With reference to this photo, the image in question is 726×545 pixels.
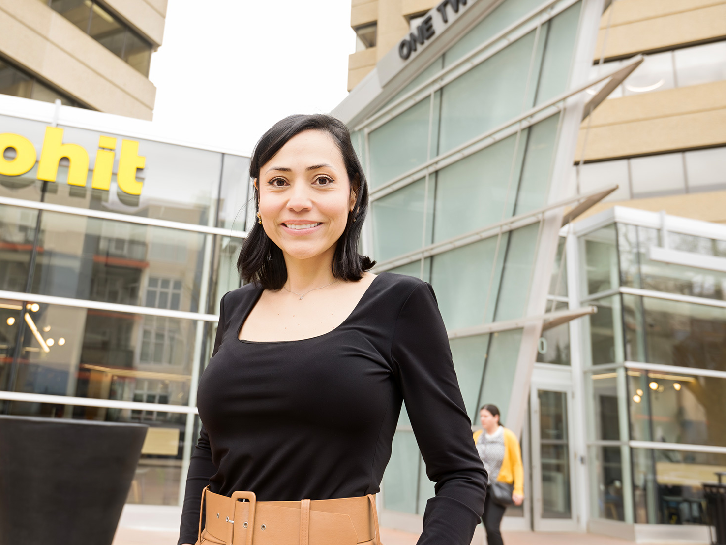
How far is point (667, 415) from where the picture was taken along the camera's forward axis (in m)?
11.7

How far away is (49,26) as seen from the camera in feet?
57.7

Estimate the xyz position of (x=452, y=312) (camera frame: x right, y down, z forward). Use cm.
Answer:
(127, 57, 921)

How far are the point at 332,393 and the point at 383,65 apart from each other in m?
10.5

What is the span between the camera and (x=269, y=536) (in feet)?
3.73

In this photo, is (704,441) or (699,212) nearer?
(704,441)

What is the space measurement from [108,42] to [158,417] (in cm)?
1481

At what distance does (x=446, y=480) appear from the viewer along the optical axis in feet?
3.91

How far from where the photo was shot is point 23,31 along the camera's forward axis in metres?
16.8

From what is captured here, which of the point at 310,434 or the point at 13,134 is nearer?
the point at 310,434

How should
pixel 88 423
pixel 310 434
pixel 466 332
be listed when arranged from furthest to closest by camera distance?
pixel 466 332
pixel 88 423
pixel 310 434

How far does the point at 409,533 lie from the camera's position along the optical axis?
9302 millimetres

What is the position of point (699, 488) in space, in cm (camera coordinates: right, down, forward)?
(584, 376, 1143)

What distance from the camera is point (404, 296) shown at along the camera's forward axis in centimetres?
127

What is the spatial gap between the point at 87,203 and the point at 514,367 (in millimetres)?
6990

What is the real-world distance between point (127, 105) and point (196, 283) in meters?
12.3

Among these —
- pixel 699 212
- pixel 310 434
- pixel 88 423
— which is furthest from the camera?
pixel 699 212

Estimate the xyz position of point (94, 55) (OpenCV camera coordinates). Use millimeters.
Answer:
(-8186, -6591, 18981)

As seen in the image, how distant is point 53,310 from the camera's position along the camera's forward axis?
9.48 m

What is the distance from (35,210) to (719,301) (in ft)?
40.9

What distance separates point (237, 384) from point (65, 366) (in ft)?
29.9

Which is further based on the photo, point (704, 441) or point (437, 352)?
point (704, 441)

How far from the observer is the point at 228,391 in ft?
4.18
